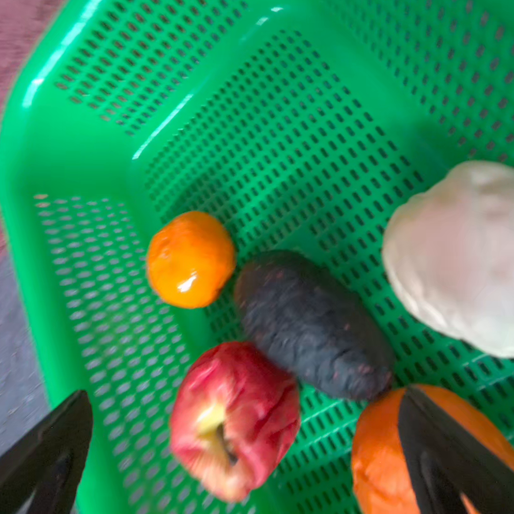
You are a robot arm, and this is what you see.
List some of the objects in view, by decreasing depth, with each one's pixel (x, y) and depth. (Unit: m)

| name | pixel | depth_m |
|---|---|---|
| large orange fruit | [190, 259] | 0.197 |
| dark avocado | [305, 321] | 0.156 |
| red apple | [235, 415] | 0.151 |

